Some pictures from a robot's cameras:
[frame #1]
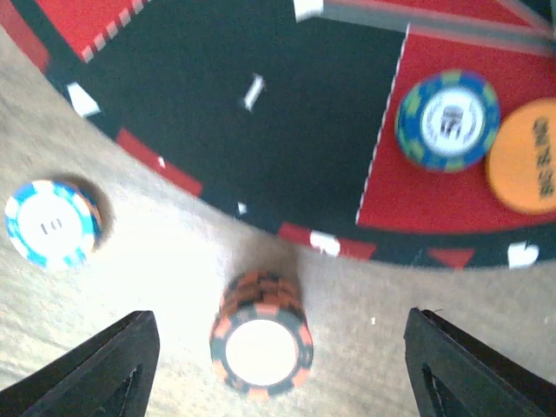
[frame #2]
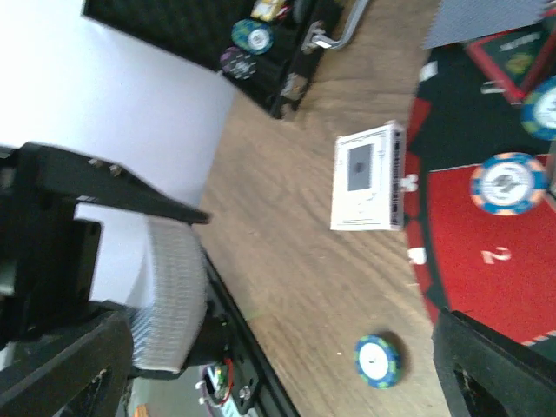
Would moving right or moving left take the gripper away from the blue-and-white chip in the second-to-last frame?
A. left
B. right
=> B
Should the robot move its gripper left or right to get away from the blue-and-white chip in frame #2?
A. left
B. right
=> A
